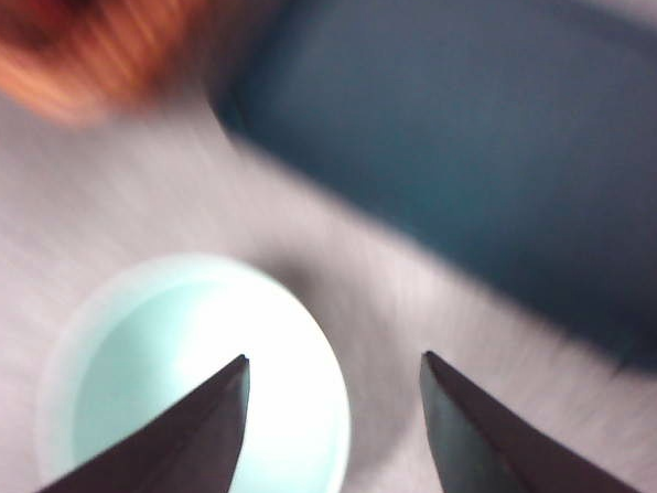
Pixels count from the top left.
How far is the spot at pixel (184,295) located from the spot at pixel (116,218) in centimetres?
~9.1cm.
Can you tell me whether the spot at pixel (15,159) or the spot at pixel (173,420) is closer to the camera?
The spot at pixel (173,420).
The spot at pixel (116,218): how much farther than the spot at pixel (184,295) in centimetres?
~6.2cm.
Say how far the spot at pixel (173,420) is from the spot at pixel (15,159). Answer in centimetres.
~27.3cm.
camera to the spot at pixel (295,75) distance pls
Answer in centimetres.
~27.6cm.
